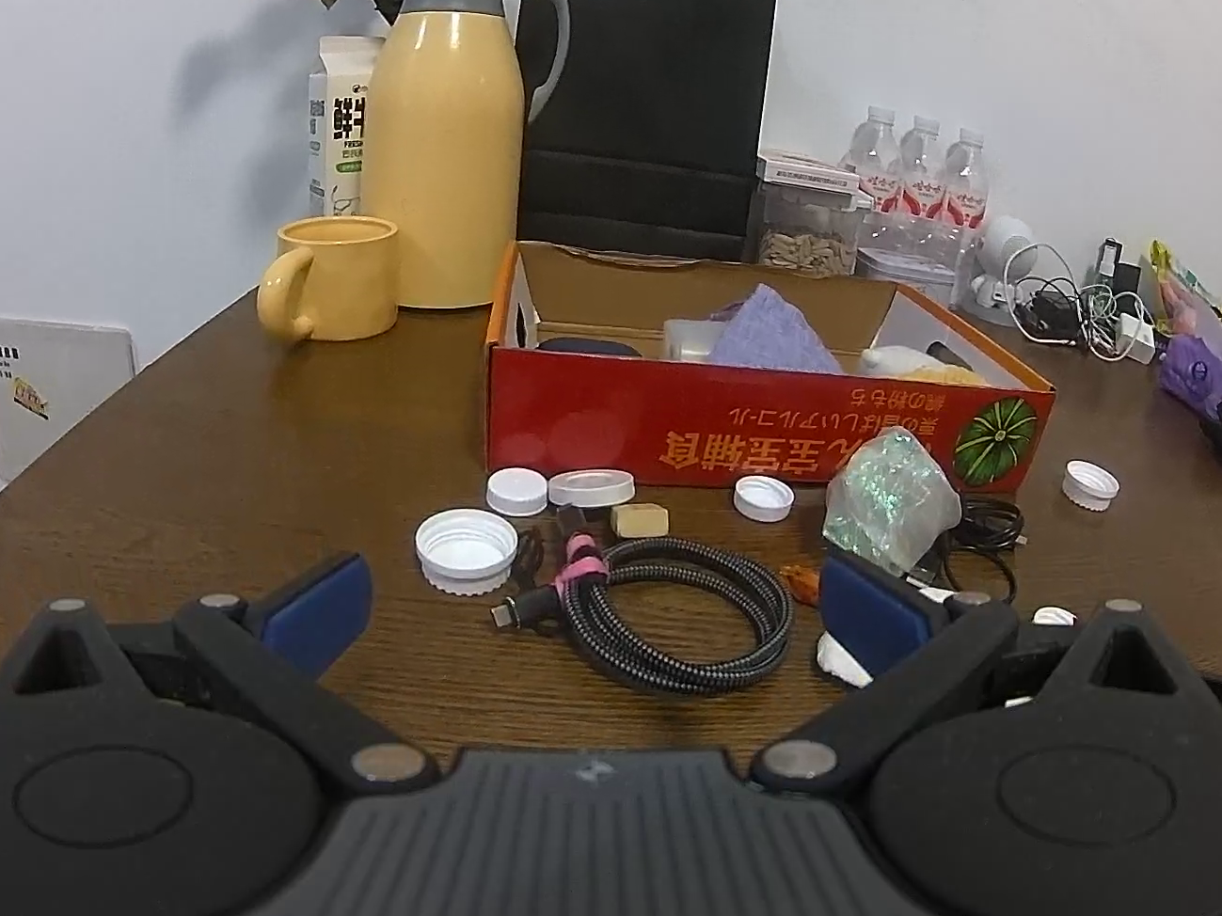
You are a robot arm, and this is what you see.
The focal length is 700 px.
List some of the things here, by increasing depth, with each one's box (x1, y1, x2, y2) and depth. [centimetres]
1. black braided cable: [561, 537, 793, 695]; 24.0 cm
2. white bottle cap: [415, 509, 517, 596]; 27.0 cm
3. crumpled clear plastic wrapper: [823, 427, 961, 576]; 28.6 cm
4. white bottle cap: [548, 469, 635, 509]; 31.3 cm
5. white bottle cap: [486, 467, 548, 517]; 32.4 cm
6. red cardboard box: [486, 242, 1055, 492]; 32.6 cm
7. white bottle cap: [733, 476, 794, 523]; 34.8 cm
8. white bottle cap: [1062, 461, 1120, 512]; 36.6 cm
9. purple cloth: [706, 284, 845, 375]; 44.9 cm
10. yellow mug: [257, 216, 398, 342]; 47.6 cm
11. clear plastic water bottle: [841, 106, 902, 213]; 74.7 cm
12. clear plastic water bottle: [944, 128, 991, 229]; 74.9 cm
13. clear plastic water bottle: [900, 117, 946, 219]; 75.3 cm

